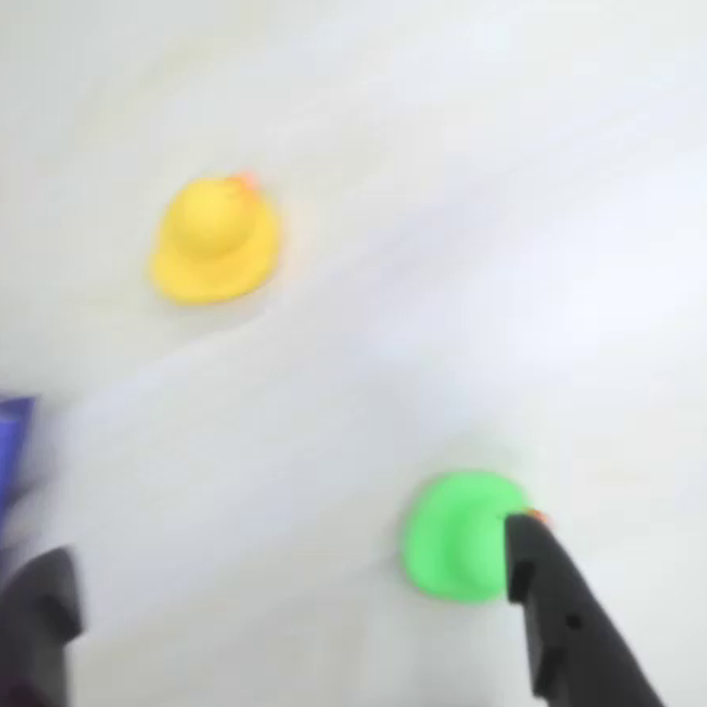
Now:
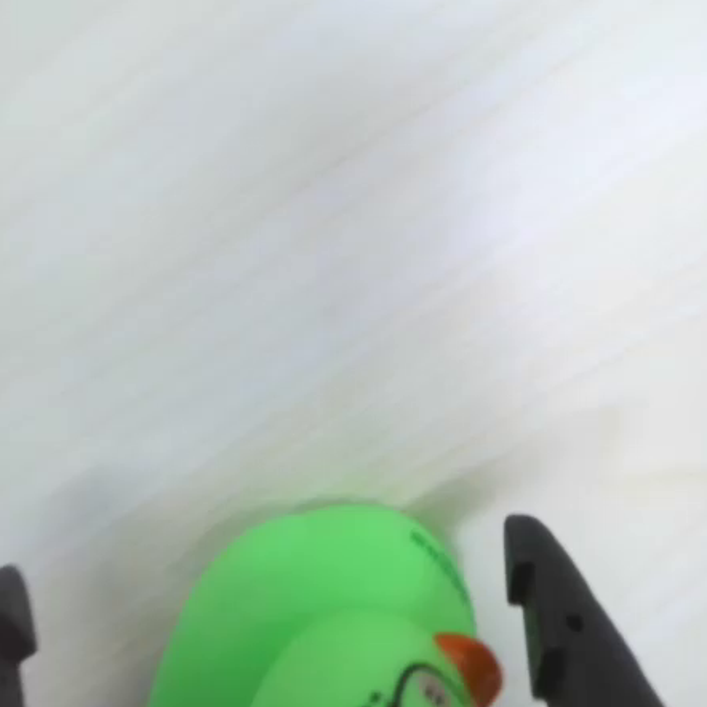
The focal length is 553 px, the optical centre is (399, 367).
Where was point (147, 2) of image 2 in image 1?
[366, 291]
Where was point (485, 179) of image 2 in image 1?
[539, 388]
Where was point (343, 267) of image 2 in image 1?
[459, 432]
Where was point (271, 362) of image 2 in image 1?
[418, 481]
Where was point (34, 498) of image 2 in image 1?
[290, 546]
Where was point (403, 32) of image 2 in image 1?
[497, 310]
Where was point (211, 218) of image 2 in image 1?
[391, 402]
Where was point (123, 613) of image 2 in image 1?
[331, 616]
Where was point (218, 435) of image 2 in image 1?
[387, 520]
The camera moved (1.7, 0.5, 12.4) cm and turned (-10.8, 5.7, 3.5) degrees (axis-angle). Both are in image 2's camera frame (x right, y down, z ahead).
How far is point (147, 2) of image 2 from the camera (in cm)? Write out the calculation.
Match in image 1: (366, 291)
Lens distortion: small
Corrected for the turn = (366, 291) rotated by (10.8, -5.7, -3.5) degrees = (299, 183)
Parallax in y = 183 - 2 = 181 px
Pixels from centre = 183 - 367 = -184 px
Depth = (focal length * move down - pixels from centre * move ahead) / parallax = (553 * 0.5 - (-184) * 12.4) / 181 = (276.5 - (-2281.6)) / 181 = 2558.1 / 181 = 14.1 cm
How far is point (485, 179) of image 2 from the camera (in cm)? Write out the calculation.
Match in image 1: (539, 388)
Lens distortion: small
Corrected for the turn = (539, 388) rotated by (10.8, -5.7, -3.5) degrees = (481, 277)
Parallax in y = 277 - 179 = 98 px
Pixels from centre = 277 - 367 = -90 px
Depth = (focal length * move down - pixels from centre * move ahead) / parallax = (553 * 0.5 - (-90) * 12.4) / 98 = (276.5 - (-1116)) / 98 = 1392.5 / 98 = 14.2 cm
